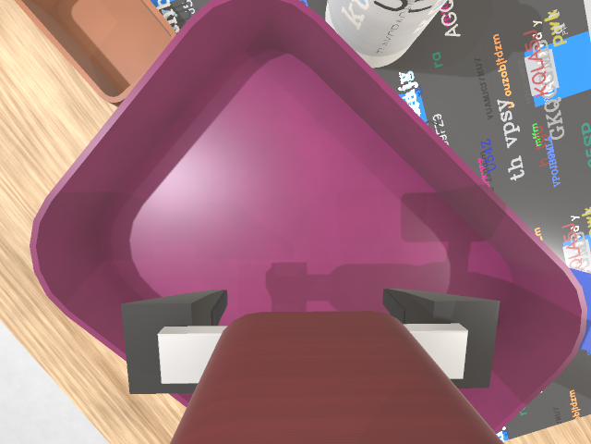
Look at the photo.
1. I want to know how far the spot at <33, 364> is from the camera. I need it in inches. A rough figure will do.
44
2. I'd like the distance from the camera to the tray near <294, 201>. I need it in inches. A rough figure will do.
7
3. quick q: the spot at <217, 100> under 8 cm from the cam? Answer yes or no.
No.
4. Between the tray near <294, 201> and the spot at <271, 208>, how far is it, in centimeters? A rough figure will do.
2
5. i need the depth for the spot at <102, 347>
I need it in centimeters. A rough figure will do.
20
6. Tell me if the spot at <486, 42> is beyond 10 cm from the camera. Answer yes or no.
Yes.
